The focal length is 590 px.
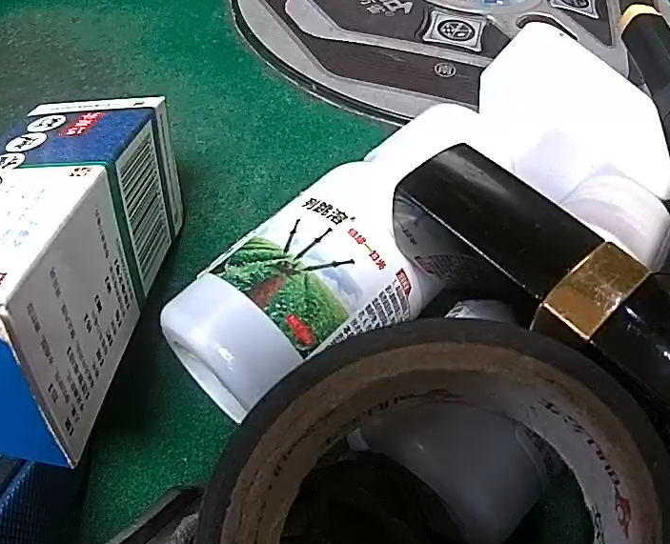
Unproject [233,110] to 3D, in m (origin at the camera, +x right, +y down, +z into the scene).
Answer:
(-0.030, -0.048, 0.168)

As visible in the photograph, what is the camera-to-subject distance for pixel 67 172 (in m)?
0.094

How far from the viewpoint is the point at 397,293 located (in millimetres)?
102

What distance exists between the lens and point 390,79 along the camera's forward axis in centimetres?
17.5

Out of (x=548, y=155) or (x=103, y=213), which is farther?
(x=548, y=155)

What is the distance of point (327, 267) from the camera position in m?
0.098

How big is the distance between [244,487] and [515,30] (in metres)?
0.184

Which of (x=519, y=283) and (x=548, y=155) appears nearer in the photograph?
(x=519, y=283)

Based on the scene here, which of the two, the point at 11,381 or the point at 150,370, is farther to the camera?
the point at 150,370

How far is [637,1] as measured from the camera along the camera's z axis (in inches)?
8.30

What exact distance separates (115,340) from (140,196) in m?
0.030

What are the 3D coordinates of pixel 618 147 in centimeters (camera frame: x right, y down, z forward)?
(6.4, -2.7, 11.9)

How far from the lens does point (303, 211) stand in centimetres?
10.5

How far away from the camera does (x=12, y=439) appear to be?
81mm

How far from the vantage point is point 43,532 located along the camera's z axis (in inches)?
3.56

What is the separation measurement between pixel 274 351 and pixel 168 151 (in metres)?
0.060

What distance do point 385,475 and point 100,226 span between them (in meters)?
0.062

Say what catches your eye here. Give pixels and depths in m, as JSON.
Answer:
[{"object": "white labelled bottle", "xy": [304, 283], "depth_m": 0.096}, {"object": "black gold-banded tube", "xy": [590, 288], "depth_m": 0.074}, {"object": "blue-and-white carton", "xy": [28, 278], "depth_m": 0.073}]
